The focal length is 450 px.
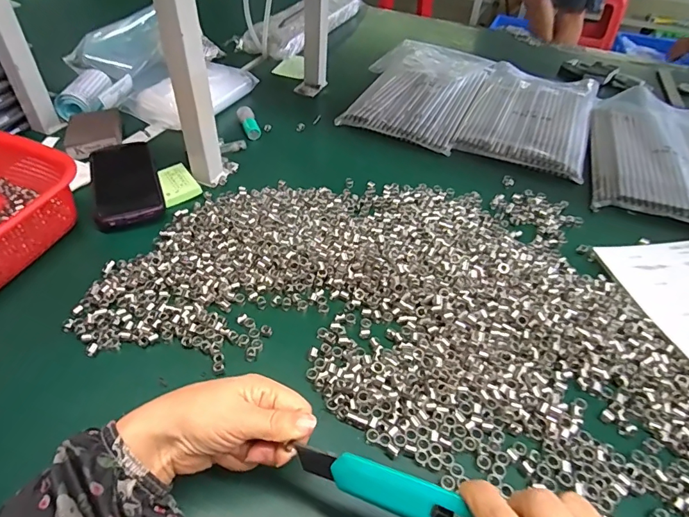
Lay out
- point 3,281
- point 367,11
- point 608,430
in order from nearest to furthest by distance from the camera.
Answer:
point 608,430, point 3,281, point 367,11

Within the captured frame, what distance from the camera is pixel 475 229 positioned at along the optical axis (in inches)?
21.43

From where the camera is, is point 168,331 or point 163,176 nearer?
point 168,331

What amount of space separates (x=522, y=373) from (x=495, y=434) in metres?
0.067

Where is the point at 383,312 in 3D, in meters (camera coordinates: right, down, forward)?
(0.038, 0.053, 0.448)

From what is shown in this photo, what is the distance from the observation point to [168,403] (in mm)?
284

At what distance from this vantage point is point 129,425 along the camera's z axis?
0.274 meters

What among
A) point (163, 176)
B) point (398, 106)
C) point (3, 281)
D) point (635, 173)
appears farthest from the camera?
point (398, 106)

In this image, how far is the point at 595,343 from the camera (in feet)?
1.395

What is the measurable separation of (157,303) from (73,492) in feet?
0.690

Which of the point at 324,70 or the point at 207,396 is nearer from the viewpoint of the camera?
the point at 207,396

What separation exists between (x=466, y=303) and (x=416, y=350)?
0.238ft

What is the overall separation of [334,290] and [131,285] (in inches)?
8.21

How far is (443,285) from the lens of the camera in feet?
1.487

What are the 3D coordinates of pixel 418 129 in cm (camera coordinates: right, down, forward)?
(11.4, -20.0, 70.1)

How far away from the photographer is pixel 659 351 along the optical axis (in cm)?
42.5

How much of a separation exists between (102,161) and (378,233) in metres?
0.385

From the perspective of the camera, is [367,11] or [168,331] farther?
[367,11]

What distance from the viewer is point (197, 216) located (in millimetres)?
529

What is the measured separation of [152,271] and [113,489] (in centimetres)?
24.6

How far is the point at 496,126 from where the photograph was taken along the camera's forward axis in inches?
28.35

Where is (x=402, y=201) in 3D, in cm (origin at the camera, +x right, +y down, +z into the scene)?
(7.5, -7.4, 58.2)

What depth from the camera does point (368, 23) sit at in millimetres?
1130
